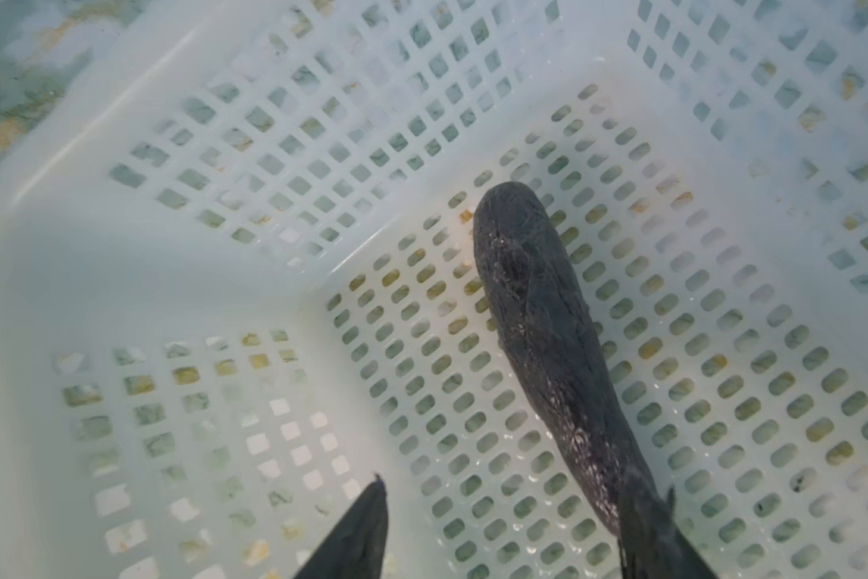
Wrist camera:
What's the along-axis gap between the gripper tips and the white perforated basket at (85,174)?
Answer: 2.3 inches
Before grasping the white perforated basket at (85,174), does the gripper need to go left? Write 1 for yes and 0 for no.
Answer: 1
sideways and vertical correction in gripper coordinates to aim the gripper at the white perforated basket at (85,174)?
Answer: left: 5.0 inches and up: 2.3 inches
